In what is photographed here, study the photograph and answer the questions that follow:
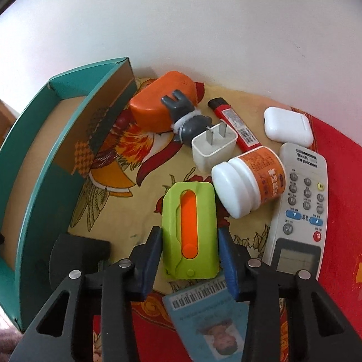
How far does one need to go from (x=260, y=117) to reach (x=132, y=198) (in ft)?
0.512

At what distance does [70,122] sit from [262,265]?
17.8cm

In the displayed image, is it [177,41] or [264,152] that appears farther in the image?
[177,41]

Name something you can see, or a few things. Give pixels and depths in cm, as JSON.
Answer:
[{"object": "pill bottle", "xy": [249, 183], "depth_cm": 9.9}, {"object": "green utility knife", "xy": [189, 231], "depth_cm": 11.1}, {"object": "yellow patterned cloth", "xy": [124, 206], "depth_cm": 14.4}]

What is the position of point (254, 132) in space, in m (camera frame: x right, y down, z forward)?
(0.074, -0.050, 0.159)

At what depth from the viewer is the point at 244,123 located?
165 millimetres

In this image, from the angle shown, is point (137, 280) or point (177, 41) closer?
point (137, 280)

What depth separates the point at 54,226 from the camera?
0.122 meters

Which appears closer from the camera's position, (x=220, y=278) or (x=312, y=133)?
(x=220, y=278)

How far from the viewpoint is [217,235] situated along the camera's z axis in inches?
4.37

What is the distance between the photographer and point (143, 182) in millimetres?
151

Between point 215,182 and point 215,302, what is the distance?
8.7cm

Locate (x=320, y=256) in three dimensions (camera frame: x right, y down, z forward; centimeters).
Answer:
(10.9, 5.9, 9.2)

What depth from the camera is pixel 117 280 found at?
61mm

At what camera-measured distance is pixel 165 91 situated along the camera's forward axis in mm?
144

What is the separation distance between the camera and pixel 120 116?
0.625ft

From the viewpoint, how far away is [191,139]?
0.138 m

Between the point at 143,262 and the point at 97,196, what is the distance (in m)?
0.100
